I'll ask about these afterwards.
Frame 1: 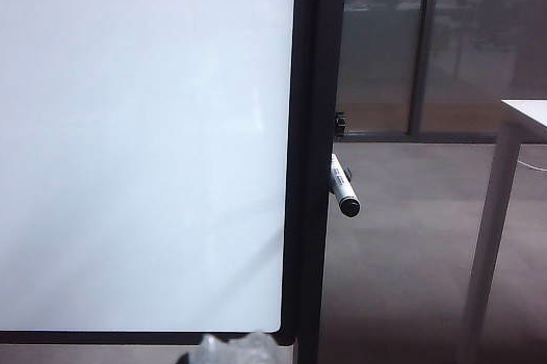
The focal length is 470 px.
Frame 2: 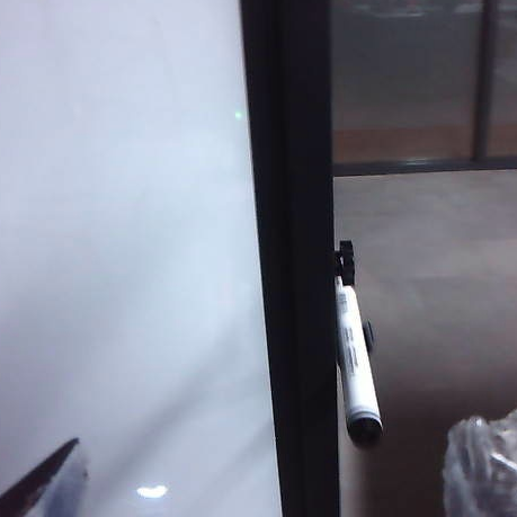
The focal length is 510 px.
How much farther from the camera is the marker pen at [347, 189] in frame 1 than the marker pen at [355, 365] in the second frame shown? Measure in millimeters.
134 mm
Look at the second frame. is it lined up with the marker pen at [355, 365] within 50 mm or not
Nope
